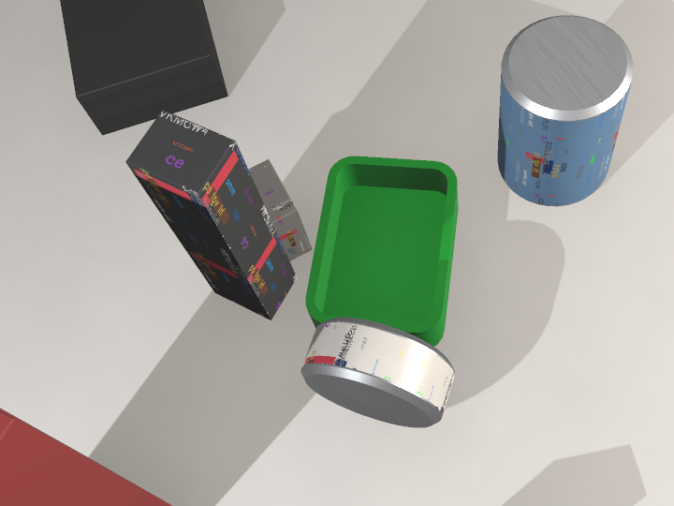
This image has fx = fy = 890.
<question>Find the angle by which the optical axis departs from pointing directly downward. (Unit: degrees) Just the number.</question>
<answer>26</answer>
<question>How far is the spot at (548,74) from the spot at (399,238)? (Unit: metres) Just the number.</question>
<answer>0.148</answer>
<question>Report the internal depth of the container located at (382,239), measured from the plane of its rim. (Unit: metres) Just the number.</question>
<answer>0.029</answer>
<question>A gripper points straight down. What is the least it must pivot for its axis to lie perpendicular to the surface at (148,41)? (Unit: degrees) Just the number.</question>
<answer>0</answer>
